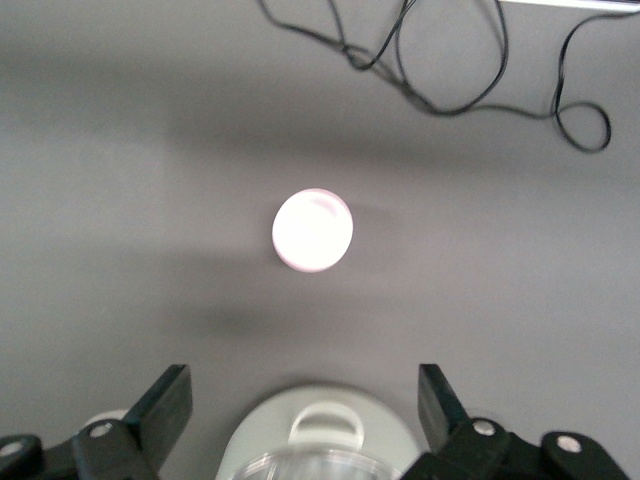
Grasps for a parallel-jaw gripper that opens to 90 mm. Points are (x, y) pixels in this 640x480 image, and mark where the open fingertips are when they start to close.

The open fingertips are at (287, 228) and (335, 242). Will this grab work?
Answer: No

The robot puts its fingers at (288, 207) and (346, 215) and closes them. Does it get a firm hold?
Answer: No

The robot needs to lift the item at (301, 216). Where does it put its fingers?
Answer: [[274, 211], [350, 247]]

